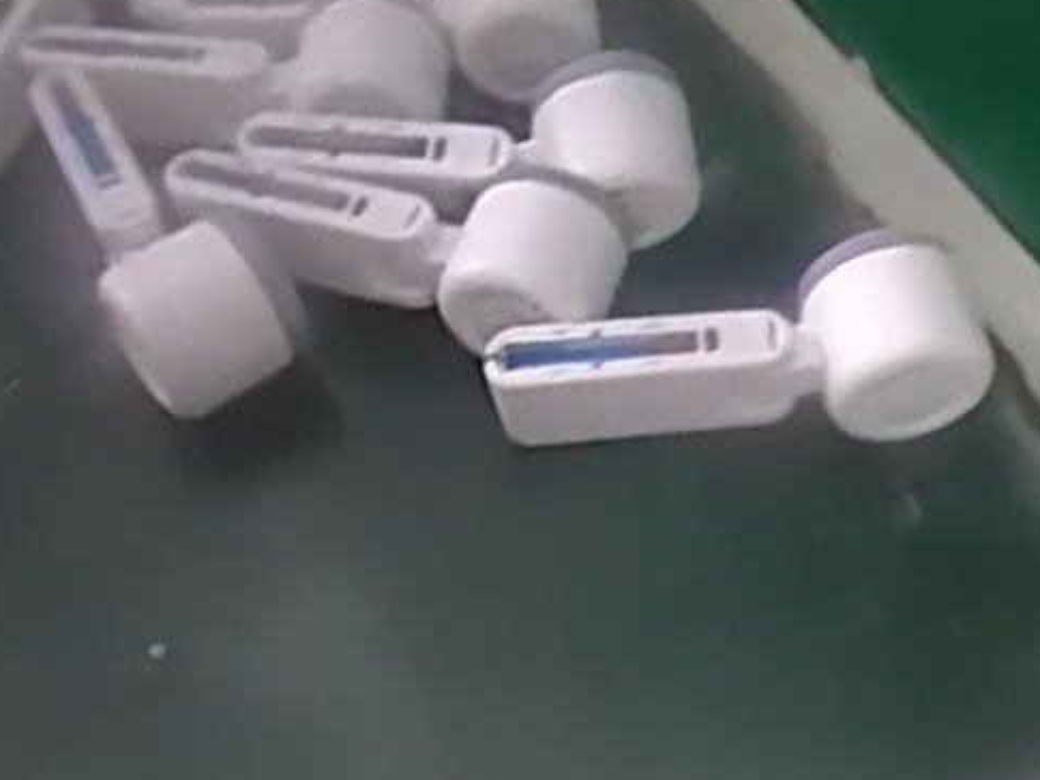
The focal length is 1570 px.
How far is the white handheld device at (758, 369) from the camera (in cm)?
55.7
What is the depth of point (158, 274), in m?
0.568
